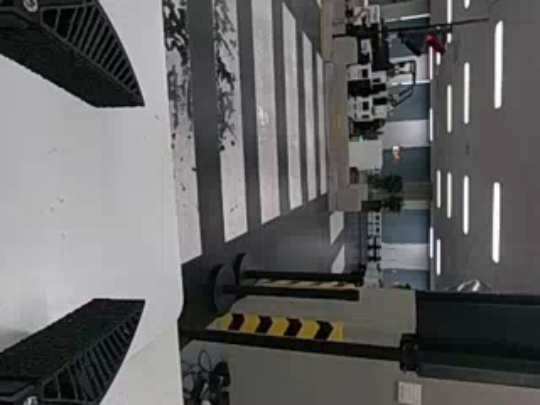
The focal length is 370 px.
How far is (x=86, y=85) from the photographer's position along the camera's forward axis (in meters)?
0.22

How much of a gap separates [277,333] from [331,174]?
186.05 inches

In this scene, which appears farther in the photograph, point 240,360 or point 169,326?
point 240,360

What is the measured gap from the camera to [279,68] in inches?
146.55

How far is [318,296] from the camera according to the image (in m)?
2.19

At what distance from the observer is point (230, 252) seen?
2.59 meters

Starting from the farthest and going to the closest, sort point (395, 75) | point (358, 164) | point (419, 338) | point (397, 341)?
point (395, 75)
point (358, 164)
point (397, 341)
point (419, 338)

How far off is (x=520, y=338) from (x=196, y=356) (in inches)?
64.05

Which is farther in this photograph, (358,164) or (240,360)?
(358,164)

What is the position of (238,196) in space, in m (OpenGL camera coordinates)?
(-0.230, 0.044, -2.726)

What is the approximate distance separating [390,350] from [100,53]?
4.511 feet

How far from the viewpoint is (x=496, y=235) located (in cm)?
556.5

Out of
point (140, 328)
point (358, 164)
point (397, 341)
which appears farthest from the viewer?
point (358, 164)

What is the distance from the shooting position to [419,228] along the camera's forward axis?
561.33 inches

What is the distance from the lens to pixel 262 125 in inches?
126.98

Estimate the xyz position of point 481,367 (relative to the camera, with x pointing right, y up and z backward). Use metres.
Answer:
(0.711, -0.553, -1.212)

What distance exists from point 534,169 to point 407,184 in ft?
33.49

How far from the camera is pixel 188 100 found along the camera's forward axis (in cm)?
205.8

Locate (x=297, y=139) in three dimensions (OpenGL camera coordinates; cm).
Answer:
(33.6, 76.3, -441.6)

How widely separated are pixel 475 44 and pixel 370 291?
6340 millimetres

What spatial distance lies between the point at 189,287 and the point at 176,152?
757 mm

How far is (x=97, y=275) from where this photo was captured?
43.2 centimetres

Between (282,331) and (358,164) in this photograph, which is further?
(358,164)
